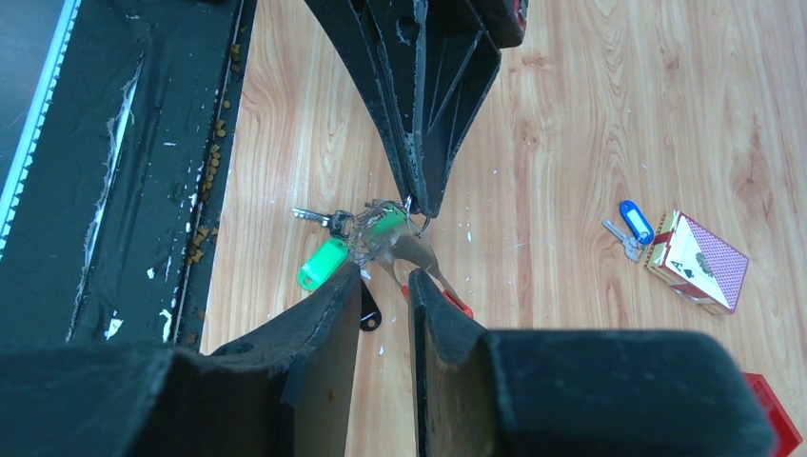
Shove the blue-tagged key near (634, 218) toward the green-tagged key near (326, 261): does it go right or left in this picture?
A) left B) right
A)
Would the blue-tagged key near (634, 218) have to move leftward in the picture to reach its centre?
A) yes B) no
A)
